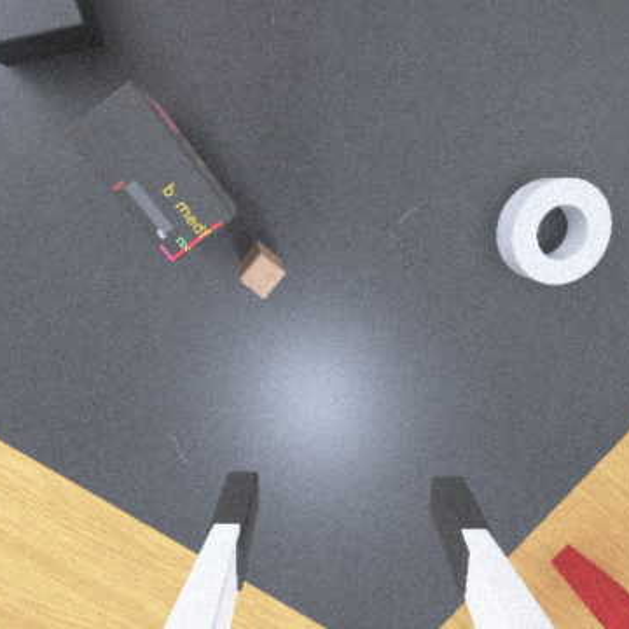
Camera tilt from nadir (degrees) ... 17
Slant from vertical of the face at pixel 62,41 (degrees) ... 0
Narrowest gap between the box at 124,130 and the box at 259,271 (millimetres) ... 21
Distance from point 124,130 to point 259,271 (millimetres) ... 82
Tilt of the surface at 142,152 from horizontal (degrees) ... 0
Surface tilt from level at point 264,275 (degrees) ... 0
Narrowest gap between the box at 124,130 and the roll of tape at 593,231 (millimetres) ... 155
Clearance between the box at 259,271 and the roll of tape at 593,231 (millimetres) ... 133
